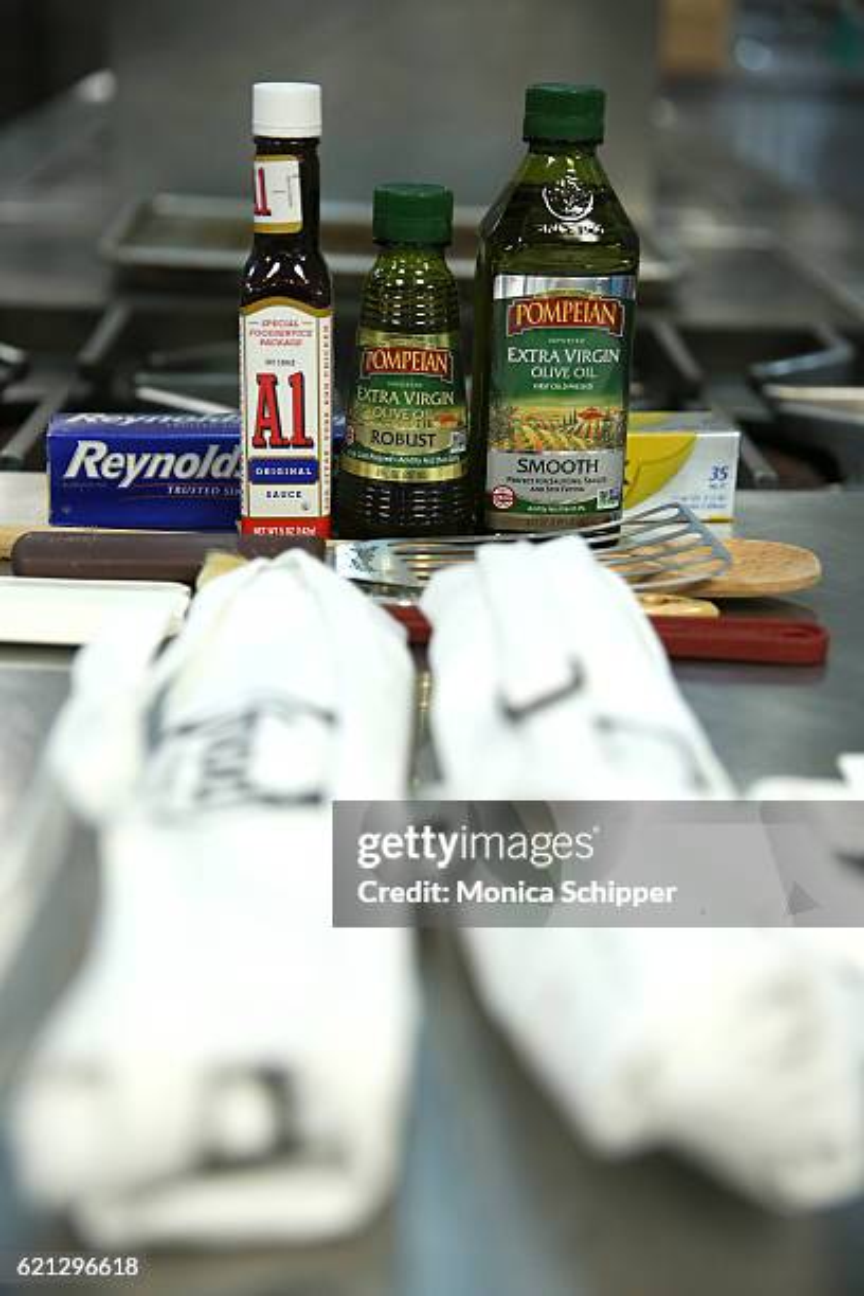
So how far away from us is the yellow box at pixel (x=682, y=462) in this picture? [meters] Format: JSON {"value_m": 1.4}
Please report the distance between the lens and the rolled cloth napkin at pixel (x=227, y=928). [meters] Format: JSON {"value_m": 0.9}
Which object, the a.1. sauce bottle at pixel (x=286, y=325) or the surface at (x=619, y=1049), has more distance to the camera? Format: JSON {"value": "a.1. sauce bottle at pixel (x=286, y=325)"}
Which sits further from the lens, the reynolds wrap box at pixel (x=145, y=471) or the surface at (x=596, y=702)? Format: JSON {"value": "reynolds wrap box at pixel (x=145, y=471)"}
